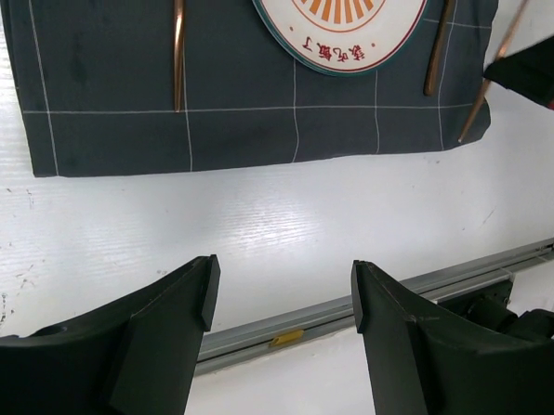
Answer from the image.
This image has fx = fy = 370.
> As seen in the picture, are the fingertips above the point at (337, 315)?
yes
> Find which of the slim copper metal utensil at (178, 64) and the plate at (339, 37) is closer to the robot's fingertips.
slim copper metal utensil
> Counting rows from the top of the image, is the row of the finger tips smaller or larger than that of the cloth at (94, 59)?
larger
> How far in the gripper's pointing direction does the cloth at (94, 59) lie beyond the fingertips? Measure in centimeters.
16.9
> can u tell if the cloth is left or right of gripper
left
